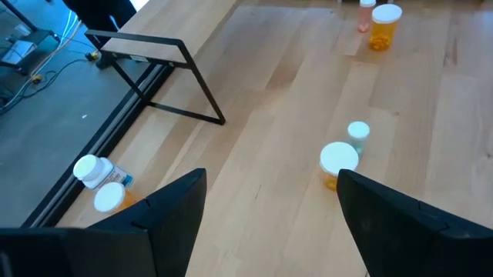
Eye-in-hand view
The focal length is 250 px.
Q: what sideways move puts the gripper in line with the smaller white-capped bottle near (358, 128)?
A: 13.3 centimetres to the right
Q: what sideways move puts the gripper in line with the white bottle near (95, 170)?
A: 24.7 centimetres to the left
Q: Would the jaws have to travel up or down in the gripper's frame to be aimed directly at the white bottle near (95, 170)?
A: Down
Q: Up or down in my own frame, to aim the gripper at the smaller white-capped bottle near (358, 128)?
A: Down
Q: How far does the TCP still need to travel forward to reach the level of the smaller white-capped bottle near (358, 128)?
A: 21.6 centimetres
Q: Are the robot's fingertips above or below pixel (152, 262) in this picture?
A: Above
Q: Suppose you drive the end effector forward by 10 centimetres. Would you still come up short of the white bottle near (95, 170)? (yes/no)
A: Yes
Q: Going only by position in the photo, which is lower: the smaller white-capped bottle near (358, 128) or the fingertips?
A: The fingertips
